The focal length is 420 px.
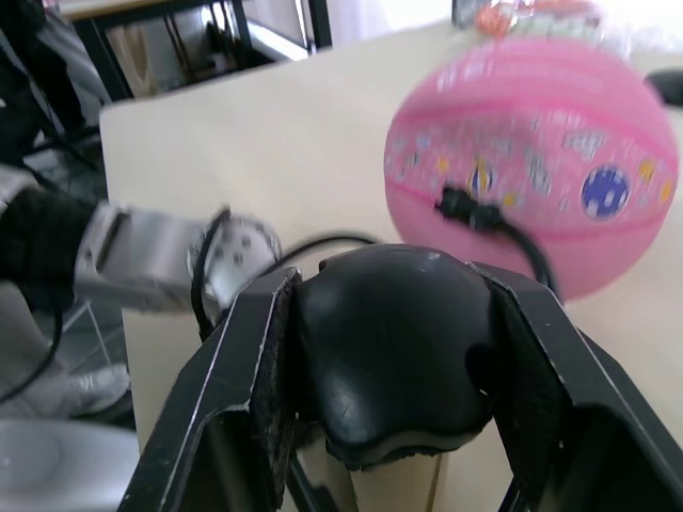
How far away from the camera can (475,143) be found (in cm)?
22.1

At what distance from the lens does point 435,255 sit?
0.275ft

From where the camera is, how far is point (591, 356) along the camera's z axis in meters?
0.062

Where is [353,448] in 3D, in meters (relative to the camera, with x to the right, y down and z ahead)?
(0.002, 0.030, 0.064)

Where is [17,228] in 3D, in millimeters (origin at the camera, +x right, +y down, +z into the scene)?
(-175, -13, 220)

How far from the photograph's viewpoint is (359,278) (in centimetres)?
7.7

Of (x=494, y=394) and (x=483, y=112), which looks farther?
(x=483, y=112)

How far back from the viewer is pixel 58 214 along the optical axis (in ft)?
0.755

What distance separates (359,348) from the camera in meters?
0.069

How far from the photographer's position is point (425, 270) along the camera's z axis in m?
0.078

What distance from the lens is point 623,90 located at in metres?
0.210

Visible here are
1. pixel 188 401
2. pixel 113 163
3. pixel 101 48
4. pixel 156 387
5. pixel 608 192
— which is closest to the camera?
pixel 188 401

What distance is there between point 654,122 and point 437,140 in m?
0.110

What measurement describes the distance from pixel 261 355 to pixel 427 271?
0.110 ft

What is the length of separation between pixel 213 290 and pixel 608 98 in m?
0.233

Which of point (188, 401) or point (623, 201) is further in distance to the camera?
point (623, 201)

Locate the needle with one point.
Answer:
(461, 206)

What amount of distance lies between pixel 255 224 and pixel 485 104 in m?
0.149
